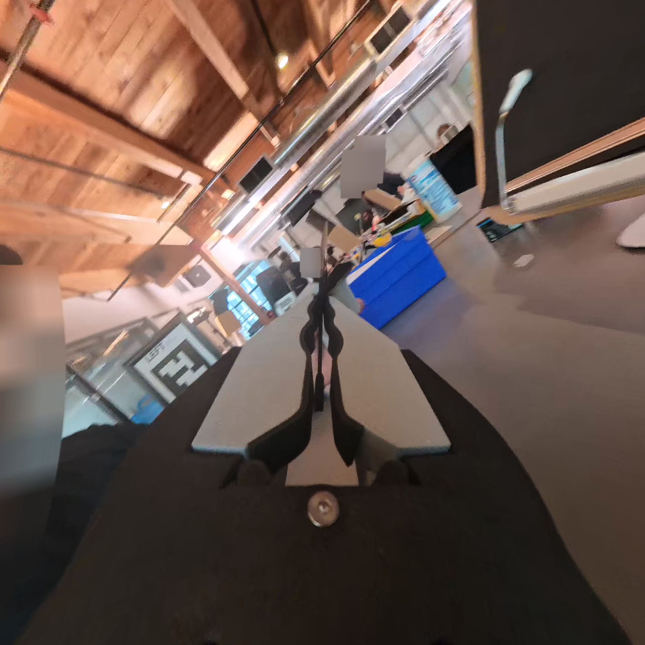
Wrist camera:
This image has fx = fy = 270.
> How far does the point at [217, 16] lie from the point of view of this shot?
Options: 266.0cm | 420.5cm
266.0cm
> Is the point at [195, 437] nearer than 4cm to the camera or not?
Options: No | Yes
No
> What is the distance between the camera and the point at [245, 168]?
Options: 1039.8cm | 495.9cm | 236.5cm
495.9cm
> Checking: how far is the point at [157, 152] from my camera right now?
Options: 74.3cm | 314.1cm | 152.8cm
314.1cm
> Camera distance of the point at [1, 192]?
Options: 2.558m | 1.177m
2.558m
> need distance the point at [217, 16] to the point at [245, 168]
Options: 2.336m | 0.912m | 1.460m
2.336m
